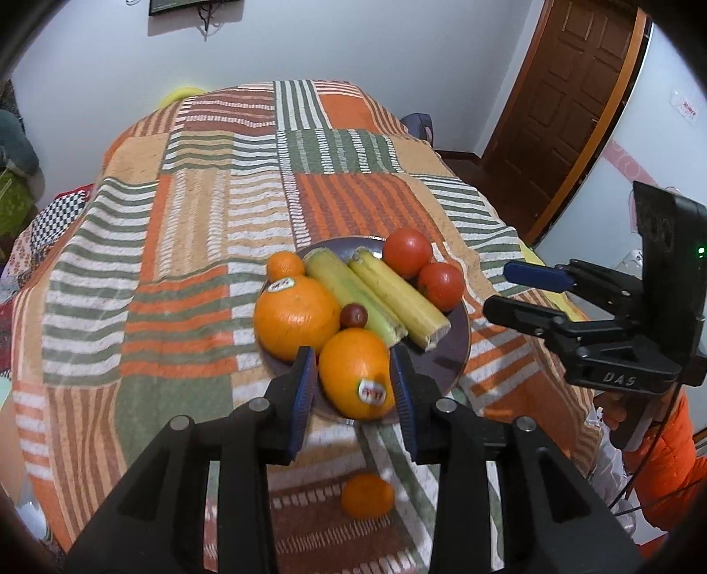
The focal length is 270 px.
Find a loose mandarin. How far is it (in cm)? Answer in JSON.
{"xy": [367, 495], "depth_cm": 13.4}
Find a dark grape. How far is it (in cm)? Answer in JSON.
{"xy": [354, 315], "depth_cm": 19.0}
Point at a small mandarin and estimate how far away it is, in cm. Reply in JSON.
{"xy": [285, 266], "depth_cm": 22.9}
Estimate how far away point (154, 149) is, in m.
0.317
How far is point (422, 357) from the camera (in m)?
0.231
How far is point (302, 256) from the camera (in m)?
0.270
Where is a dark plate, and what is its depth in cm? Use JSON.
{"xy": [460, 340], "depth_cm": 23.1}
